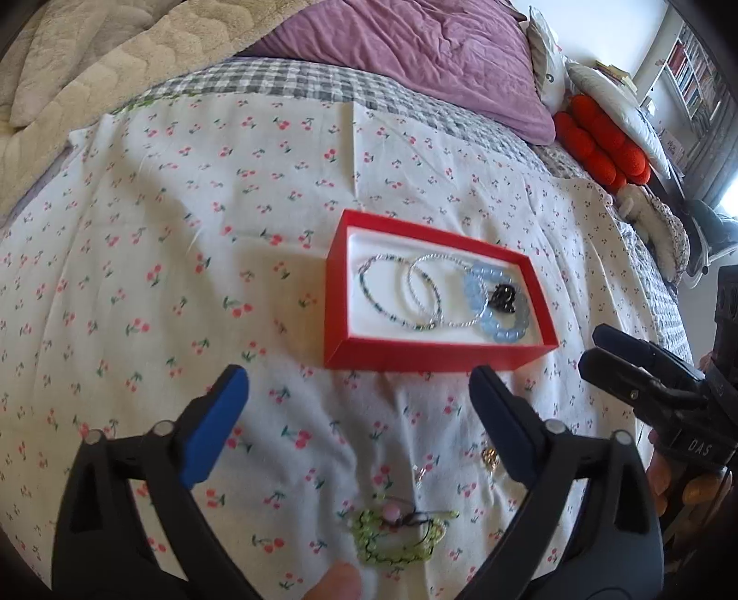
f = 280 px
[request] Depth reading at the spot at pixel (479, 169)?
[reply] 34.1 cm.
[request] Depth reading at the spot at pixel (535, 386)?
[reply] 20.9 cm.
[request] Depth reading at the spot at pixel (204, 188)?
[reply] 20.5 cm.
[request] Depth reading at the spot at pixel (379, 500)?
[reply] 14.4 cm.
